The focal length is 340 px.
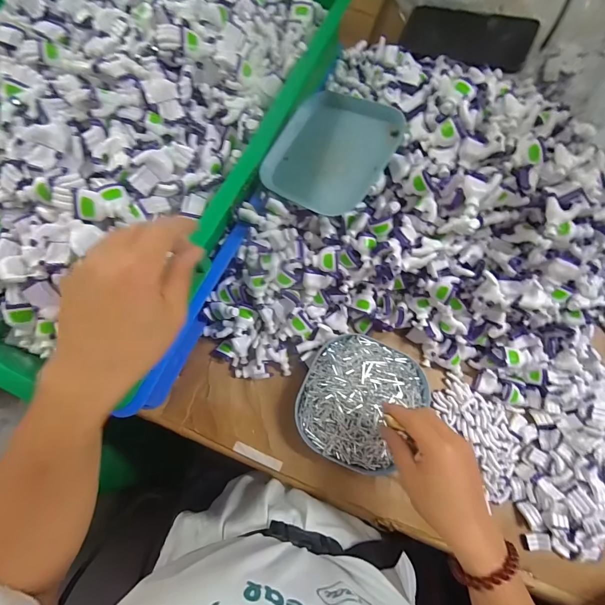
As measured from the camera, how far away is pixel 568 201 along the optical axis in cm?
35.0

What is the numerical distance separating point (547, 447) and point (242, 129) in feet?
1.667

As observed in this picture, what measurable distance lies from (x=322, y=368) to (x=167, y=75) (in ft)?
1.218

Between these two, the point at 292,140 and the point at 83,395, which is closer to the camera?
the point at 83,395

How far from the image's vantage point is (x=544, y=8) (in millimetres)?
442

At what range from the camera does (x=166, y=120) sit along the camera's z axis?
33.6 centimetres

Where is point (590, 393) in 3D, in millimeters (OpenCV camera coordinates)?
(343, 109, 405)

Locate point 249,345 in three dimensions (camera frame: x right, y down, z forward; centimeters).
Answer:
(-6.6, 5.3, 42.0)

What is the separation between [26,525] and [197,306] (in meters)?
0.217

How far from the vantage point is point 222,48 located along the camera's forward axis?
1.196 ft

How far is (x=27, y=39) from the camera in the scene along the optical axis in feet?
1.231

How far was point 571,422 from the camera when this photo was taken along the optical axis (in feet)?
1.317

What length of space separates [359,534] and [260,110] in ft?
1.556

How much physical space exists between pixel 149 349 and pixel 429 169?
1.049 ft

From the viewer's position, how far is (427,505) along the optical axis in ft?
0.941

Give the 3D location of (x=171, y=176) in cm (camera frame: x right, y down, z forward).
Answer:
(-13.0, -12.5, 33.7)

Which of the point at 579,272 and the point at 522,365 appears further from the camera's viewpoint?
the point at 522,365

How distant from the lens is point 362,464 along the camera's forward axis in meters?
0.380

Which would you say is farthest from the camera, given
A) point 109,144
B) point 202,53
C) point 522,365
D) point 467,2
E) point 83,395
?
point 467,2

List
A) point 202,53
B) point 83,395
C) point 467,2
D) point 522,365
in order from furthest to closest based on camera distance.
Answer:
point 467,2
point 522,365
point 202,53
point 83,395

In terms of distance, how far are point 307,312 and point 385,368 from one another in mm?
117

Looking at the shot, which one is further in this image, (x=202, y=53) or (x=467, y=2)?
(x=467, y=2)

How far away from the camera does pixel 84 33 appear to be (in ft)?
1.271
